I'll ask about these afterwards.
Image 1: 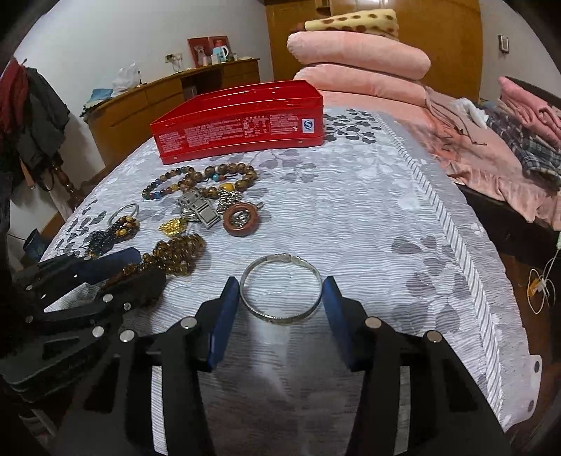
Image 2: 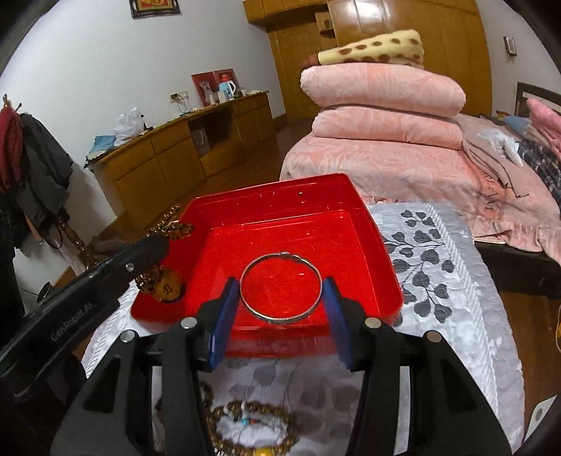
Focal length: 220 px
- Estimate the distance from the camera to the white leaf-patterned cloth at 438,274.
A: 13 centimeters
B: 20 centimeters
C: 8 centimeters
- B
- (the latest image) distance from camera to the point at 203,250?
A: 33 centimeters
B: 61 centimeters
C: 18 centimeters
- A
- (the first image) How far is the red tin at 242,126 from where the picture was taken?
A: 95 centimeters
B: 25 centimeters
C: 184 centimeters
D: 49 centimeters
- B
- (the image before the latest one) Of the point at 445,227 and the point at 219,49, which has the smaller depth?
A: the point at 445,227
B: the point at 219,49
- A
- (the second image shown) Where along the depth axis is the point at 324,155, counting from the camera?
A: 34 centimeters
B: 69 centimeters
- B
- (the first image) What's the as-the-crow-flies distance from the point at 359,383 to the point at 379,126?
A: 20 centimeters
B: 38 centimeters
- B
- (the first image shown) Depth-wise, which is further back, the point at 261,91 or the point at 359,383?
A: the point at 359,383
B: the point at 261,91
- B
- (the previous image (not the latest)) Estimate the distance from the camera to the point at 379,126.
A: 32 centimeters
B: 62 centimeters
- A
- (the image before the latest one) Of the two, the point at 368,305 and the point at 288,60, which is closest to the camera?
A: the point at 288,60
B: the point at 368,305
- B
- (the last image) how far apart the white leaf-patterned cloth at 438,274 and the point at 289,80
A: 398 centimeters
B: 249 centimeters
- A
